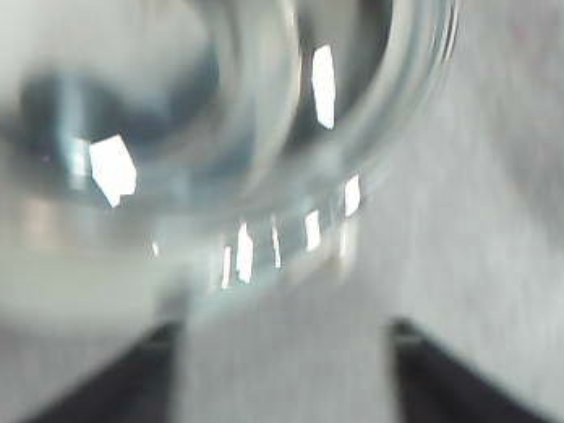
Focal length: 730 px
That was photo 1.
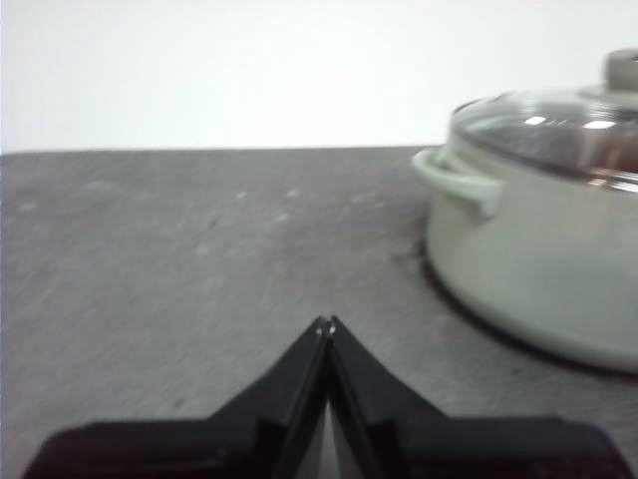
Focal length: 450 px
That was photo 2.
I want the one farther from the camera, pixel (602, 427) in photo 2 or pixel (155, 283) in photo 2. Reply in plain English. It would be pixel (155, 283) in photo 2.
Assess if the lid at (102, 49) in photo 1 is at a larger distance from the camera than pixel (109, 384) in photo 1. Yes.
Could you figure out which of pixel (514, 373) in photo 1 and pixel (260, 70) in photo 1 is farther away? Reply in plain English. Pixel (514, 373) in photo 1, by depth.
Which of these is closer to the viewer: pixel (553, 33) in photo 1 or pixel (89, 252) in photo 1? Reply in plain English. The nearer one is pixel (89, 252) in photo 1.
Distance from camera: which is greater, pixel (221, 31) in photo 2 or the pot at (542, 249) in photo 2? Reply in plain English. Pixel (221, 31) in photo 2 is further.
